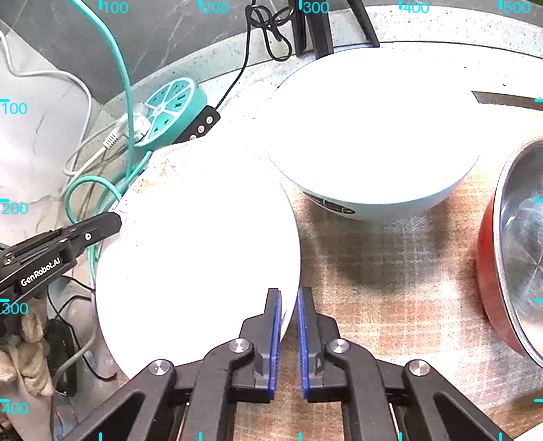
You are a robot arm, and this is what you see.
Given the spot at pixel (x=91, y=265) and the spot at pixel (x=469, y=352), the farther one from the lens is the spot at pixel (x=91, y=265).
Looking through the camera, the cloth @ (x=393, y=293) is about 127 mm away.
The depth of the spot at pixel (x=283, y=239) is 137 mm.
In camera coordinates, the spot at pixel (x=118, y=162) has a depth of 353 mm.
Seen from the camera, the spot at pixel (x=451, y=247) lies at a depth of 122 mm.
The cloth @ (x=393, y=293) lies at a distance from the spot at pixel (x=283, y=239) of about 68 mm.
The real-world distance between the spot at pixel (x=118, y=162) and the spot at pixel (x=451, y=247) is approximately 433 mm.
